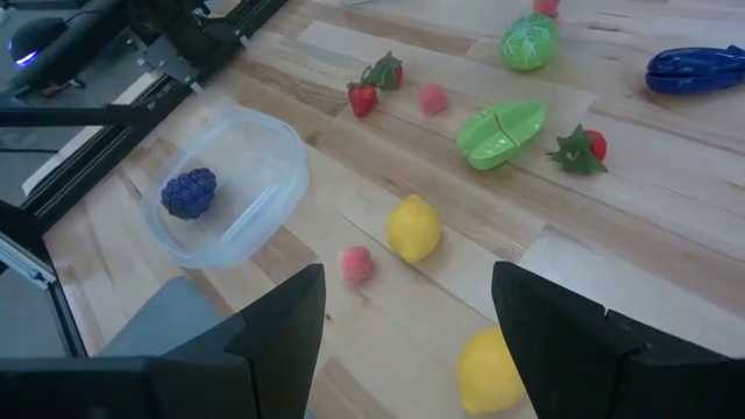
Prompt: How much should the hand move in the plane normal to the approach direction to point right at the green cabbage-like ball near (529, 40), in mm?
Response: right 129 millimetres / up 81 millimetres

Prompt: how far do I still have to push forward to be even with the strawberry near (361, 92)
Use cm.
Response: about 33.0 centimetres

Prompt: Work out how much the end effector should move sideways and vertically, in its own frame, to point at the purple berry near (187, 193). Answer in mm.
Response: left 207 millimetres / down 66 millimetres

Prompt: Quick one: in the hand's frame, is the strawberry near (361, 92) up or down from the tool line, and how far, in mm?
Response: up 32 millimetres

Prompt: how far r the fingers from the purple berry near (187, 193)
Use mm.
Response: about 357 millimetres

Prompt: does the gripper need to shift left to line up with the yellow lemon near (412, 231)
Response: no

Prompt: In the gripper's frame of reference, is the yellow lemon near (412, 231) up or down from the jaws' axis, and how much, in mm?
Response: down 59 millimetres

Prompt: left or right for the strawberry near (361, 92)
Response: left

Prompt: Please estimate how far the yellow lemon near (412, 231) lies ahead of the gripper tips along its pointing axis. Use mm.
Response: about 168 millimetres

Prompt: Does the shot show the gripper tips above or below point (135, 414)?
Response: above

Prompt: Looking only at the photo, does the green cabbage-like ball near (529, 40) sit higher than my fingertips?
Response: yes

